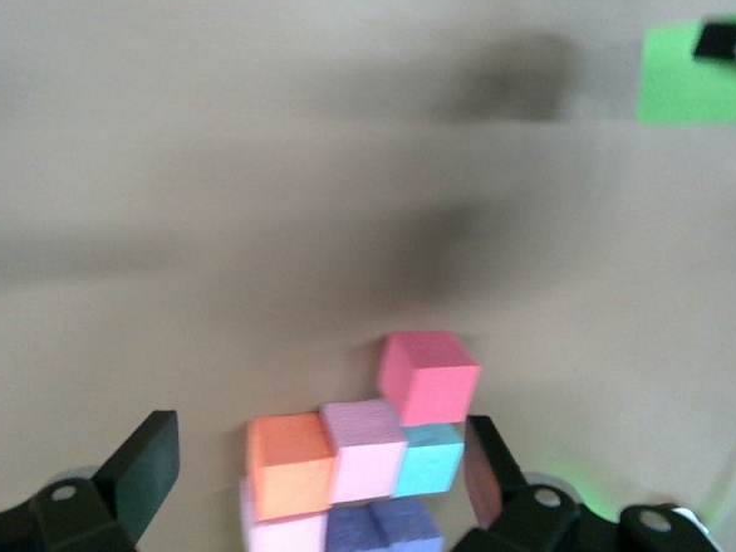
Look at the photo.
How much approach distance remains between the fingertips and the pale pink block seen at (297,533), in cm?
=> 24.4 cm
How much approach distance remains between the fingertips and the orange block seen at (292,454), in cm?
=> 23.1 cm
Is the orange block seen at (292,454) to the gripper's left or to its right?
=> left
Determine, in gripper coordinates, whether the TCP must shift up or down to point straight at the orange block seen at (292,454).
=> down
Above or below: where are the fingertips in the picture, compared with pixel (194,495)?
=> above
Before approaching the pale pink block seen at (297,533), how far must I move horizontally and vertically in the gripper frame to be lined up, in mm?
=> left 39 mm, down 204 mm
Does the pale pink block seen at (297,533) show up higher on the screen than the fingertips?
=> no
